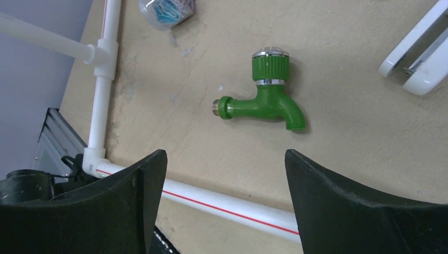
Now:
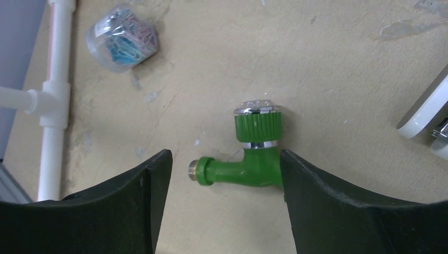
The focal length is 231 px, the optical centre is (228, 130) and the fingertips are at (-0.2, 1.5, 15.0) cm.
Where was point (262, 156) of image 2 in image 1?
[272, 92]
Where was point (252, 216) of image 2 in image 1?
[260, 145]
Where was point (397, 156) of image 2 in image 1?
[378, 94]
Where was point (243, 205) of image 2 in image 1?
[254, 136]
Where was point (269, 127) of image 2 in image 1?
[278, 67]
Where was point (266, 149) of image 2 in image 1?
[275, 86]
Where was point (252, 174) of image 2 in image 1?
[263, 108]
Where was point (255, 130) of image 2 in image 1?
[267, 69]
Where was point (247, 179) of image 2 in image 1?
[258, 111]
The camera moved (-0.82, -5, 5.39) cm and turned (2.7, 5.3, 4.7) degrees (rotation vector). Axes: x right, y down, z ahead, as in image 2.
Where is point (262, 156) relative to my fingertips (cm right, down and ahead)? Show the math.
Match in image 1: (272, 92)
Lens distortion: small
Without the rotation = (272, 92) rotated by (-2.7, -5.3, -4.7) degrees = (247, 101)
Parallax in y = 101 - 156 = -55 px
Pixels from centre = 101 - 130 = -29 px
Depth = (focal length × move down - pixels from centre × move ahead) / parallax = (231 × (-5) - (-29) × 5.39) / (-55) = (-1155 - (-156.31)) / (-55) = -998.69 / (-55) = 18.2 cm
Right of the camera = (x - centre x) × depth / focal length = (262 - 228) × 18.2 / 231 = 2.7 cm
Down from the camera = (y - centre y) × depth / focal length = (156 - 130) × 18.2 / 231 = 2.0 cm
Offset = (right, down, depth) - fingertips = (2.7, 2.0, 18.2) - (-0.2, 1.5, 15.0) = (2.9, 0.5, 3.2) cm
Between the fingers? no
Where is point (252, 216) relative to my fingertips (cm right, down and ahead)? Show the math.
Match in image 1: (260, 145)
Lens distortion: small
Without the rotation = (260, 145) rotated by (-2.7, -5.3, -4.7) degrees = (240, 154)
Parallax in y = 154 - 216 = -62 px
Pixels from centre = 154 - 130 = 24 px
Depth = (focal length × move down - pixels from centre × move ahead) / parallax = (231 × (-5) - 24 × 5.39) / (-62) = (-1155 - 129.36) / (-62) = -1284.36 / (-62) = 20.7 cm
Right of the camera = (x - centre x) × depth / focal length = (252 - 228) × 20.7 / 231 = 2.2 cm
Down from the camera = (y - centre y) × depth / focal length = (216 - 130) × 20.7 / 231 = 7.7 cm
Offset = (right, down, depth) - fingertips = (2.2, 7.7, 20.7) - (-0.2, 1.5, 15.0) = (2.4, 6.2, 5.7) cm
Between the fingers? no
